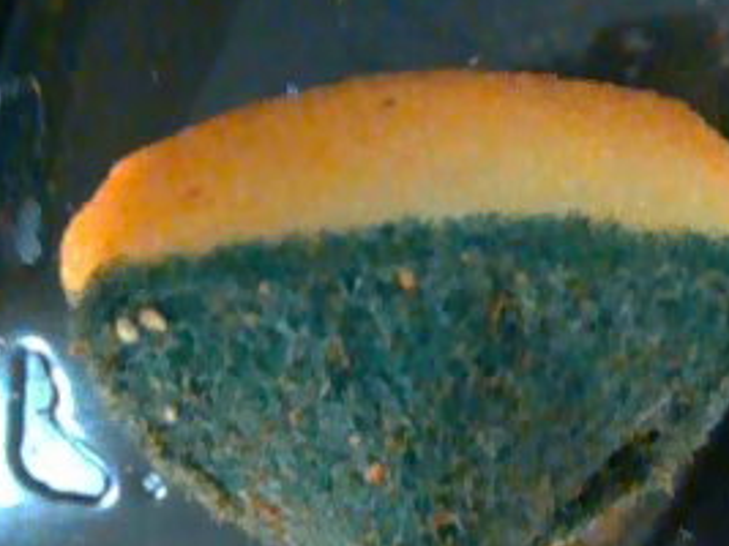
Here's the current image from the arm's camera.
depth check: the point at (184, 77) vs the point at (487, 536), which is farther
The point at (184, 77)

The point at (249, 410) — depth?
About 6.9cm

Of the point at (247, 460) and the point at (69, 203), which is a longer way from the camera?
The point at (69, 203)

need distance the point at (331, 328) to the point at (383, 389)
About 0.6cm

For the log: distance between the point at (184, 77) and the point at (249, 410)?
About 13.3cm

